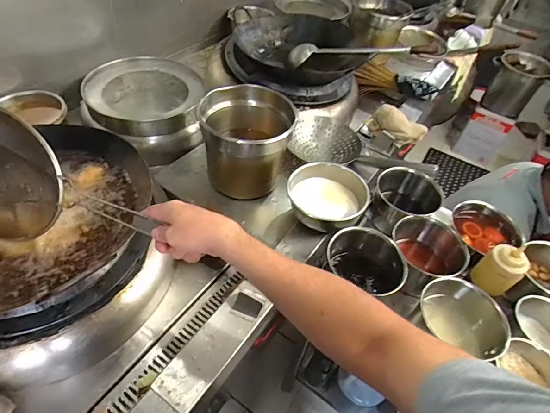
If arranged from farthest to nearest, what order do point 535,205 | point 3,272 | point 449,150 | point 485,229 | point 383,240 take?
point 449,150
point 535,205
point 485,229
point 383,240
point 3,272

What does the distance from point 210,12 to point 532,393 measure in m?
1.419

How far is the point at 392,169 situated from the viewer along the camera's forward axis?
85.5 cm

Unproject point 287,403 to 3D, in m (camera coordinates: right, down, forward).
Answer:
(0.046, 0.704, 1.266)

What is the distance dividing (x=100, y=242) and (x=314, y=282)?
1.384ft

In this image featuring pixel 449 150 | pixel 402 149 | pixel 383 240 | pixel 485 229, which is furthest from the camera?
pixel 449 150

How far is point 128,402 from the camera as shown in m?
0.632

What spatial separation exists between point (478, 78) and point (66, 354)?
2209 mm

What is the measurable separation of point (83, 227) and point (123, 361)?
0.268m

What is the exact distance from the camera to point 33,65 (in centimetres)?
92.0

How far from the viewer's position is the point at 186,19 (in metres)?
1.235

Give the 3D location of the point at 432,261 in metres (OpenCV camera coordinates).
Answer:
(0.359, 0.126, 0.809)

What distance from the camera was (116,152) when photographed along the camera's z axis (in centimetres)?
75.0

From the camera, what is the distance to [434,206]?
85.1cm

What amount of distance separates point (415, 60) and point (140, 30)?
0.959 m

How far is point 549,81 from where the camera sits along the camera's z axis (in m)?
1.607

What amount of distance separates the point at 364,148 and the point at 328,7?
2.497 ft

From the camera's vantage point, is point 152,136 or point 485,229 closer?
point 485,229

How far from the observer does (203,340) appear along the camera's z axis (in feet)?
2.139

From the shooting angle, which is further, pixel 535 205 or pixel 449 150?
pixel 449 150

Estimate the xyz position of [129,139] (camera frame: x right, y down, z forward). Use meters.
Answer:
(-0.394, -0.182, 0.959)

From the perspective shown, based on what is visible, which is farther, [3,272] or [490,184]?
[490,184]

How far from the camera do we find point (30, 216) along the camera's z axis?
1.962 ft
